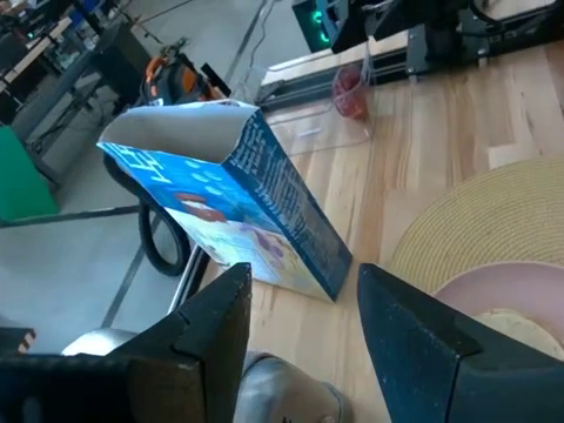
the spot at [516, 321] depth estimate: 36 centimeters
depth of the spot at [462, 266]: 44 centimeters
depth reading for the spot at [555, 236]: 41 centimeters
